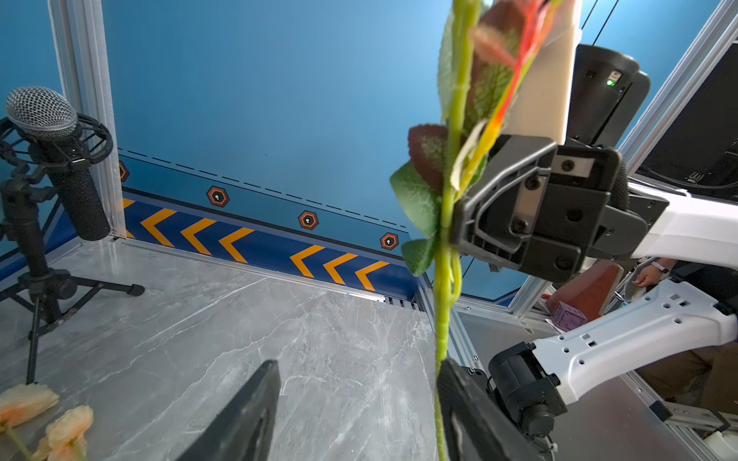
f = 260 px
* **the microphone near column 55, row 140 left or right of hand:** Left
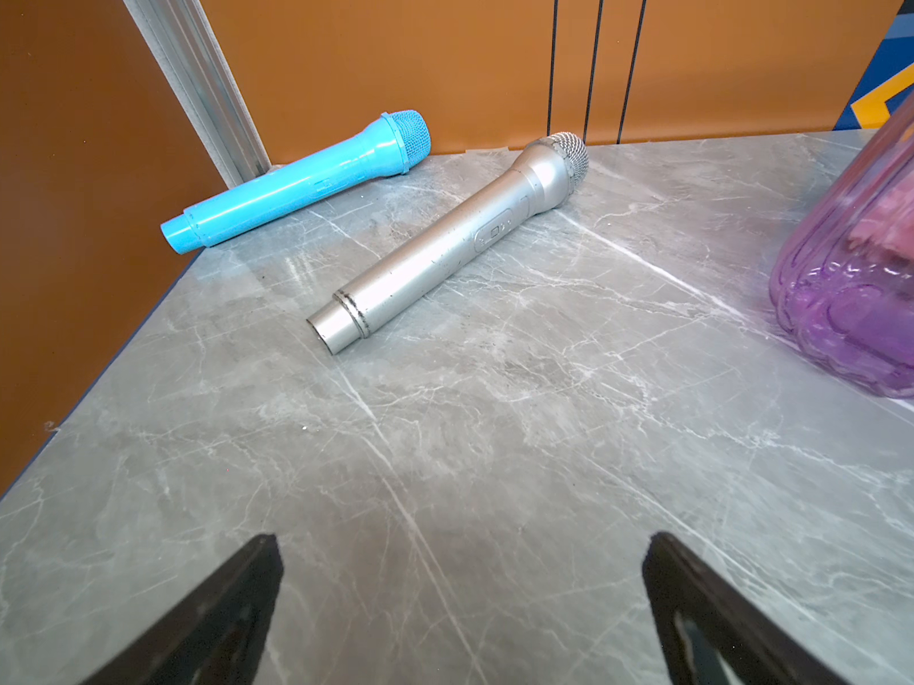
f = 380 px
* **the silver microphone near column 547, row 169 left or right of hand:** Right
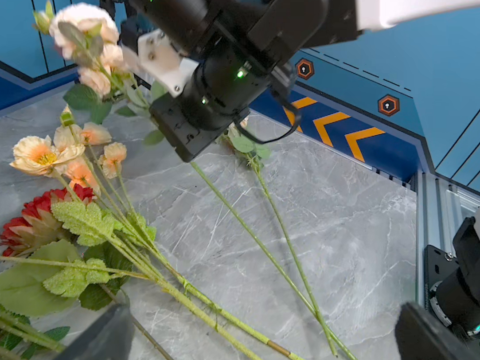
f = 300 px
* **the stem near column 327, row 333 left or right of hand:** Right
